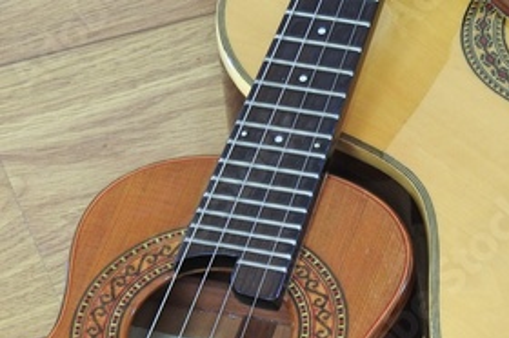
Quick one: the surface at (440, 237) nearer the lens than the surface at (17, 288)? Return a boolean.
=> true
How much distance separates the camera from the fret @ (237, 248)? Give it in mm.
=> around 814 millimeters
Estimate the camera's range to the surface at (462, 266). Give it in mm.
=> around 800 millimeters
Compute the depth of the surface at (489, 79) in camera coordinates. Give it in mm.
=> around 866 millimeters
